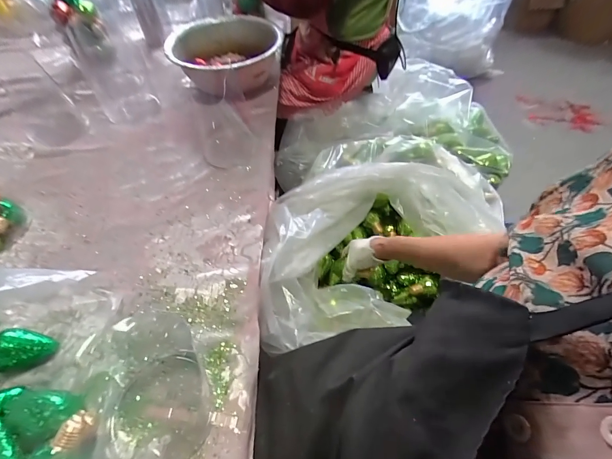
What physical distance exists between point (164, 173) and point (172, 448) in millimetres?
481

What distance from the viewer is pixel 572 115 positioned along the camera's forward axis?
6.157 ft

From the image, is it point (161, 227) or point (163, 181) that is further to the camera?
point (163, 181)

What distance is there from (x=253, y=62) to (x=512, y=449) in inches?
31.32

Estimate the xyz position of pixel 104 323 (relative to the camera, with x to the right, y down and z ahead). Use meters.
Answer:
(-0.285, 0.133, 0.450)

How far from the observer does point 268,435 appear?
406 mm

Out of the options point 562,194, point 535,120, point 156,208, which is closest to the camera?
point 562,194

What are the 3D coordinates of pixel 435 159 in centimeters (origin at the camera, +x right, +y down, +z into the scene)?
(32.9, -17.7, 80.7)

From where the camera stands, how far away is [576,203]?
8.92 inches

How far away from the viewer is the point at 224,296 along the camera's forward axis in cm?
47.6

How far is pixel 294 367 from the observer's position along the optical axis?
1.472 feet

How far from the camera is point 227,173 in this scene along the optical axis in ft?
2.109

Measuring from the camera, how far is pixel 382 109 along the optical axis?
1177 mm

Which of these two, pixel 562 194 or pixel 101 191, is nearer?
pixel 562 194

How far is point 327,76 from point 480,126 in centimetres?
51.1

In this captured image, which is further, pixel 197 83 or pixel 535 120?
pixel 535 120

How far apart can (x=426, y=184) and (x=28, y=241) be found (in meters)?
0.763

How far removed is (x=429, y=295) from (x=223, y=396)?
491 millimetres

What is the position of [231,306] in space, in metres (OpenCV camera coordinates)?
(-0.109, 0.113, 0.466)

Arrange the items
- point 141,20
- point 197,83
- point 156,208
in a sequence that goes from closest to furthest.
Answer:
1. point 156,208
2. point 197,83
3. point 141,20

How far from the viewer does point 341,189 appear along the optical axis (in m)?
0.672

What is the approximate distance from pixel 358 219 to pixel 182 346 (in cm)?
43.5

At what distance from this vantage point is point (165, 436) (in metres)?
0.373
